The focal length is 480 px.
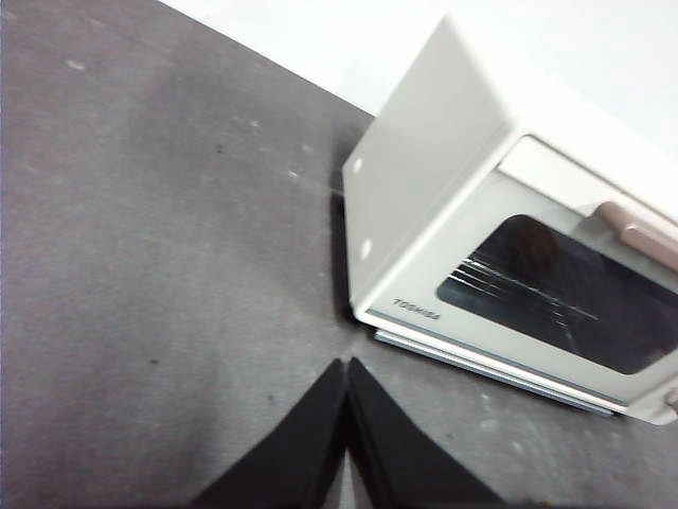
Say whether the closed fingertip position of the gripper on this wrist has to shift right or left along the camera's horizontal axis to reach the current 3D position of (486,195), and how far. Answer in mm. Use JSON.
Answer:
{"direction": "right", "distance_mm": 83}

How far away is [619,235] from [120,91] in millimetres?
431

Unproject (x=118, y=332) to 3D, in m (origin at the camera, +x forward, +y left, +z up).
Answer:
(0.282, 0.134, -0.045)

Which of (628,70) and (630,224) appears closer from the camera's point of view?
(630,224)

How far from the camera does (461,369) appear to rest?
430 millimetres

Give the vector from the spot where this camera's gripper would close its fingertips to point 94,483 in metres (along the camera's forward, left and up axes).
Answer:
(0.101, 0.118, -0.076)

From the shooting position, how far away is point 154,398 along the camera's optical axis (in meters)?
0.267

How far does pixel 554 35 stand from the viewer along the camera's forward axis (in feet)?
2.170

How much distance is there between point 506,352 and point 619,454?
18.3 centimetres

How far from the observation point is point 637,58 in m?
0.681

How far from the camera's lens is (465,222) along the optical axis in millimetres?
303

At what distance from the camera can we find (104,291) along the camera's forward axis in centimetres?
29.7

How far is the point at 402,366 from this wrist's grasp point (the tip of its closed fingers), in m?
0.278

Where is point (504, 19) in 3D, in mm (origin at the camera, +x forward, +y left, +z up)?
(647, -211, 315)

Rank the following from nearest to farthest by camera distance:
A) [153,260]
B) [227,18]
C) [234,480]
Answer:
[234,480], [153,260], [227,18]

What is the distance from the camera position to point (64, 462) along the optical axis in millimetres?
224

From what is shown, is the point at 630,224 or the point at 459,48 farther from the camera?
the point at 459,48

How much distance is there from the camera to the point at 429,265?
12.94 inches

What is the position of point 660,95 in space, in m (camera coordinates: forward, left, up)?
(0.716, -0.465, 0.236)

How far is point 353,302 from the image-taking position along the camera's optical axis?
1.195 ft

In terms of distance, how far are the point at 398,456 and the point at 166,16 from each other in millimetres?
684

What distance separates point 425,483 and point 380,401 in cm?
2.6

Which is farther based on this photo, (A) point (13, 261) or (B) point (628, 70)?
(B) point (628, 70)

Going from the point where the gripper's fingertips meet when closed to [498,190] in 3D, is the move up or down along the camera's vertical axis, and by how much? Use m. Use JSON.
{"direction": "up", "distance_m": 0.068}

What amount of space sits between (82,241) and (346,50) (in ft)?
1.652

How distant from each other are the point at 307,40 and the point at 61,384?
0.576 meters

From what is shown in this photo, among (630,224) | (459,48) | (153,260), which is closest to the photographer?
(630,224)
